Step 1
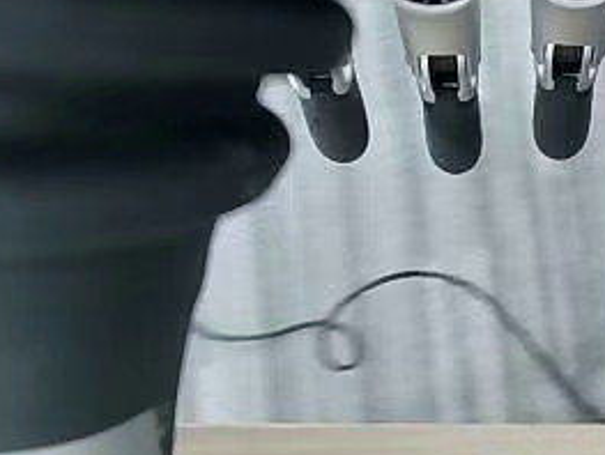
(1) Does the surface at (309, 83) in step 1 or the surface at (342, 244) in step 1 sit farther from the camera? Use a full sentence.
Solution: Comparing the surface at (309, 83) in step 1 with the surface at (342, 244) in step 1, the object at greater depth is the surface at (342, 244) in step 1.
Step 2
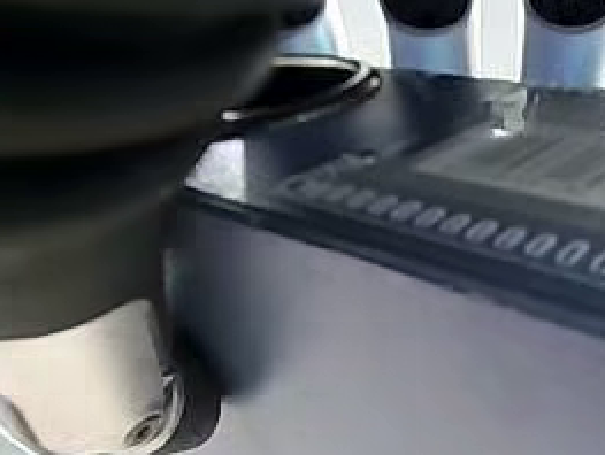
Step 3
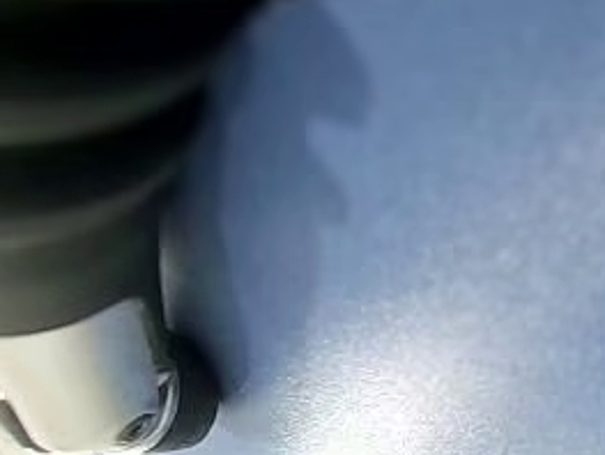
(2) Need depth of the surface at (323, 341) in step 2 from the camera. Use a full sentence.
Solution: The z-distance from the camera to the surface at (323, 341) in step 2 is 10.6 cm.
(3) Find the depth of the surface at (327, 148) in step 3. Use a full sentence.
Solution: In camera coordinates, the surface at (327, 148) in step 3 has a depth of 8.4 cm.
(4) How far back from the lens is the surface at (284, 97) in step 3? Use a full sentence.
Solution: The surface at (284, 97) in step 3 sits 8.2 cm from the camera.
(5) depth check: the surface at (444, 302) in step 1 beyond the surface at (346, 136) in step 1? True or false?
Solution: True.
